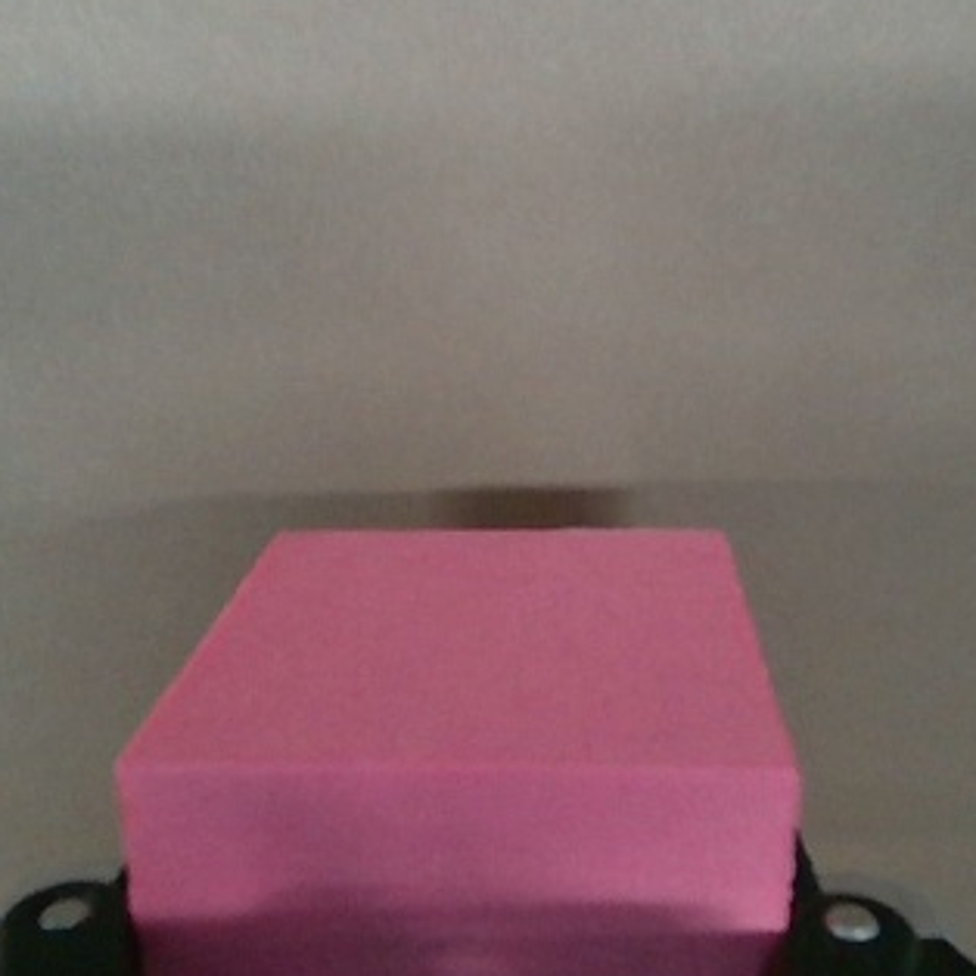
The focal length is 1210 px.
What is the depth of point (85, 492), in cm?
18.2
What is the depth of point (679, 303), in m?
0.18
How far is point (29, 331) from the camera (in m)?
0.17
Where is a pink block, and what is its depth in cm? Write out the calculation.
Pixel: (464, 787)
Opposite edges: (125, 823), (797, 823)
Span in the image = 797 - 125 = 672 px
True span ≈ 6.0 cm
Depth = focal length × true span / span in the image = 1210 × 6.0 / 672 = 10.8 cm
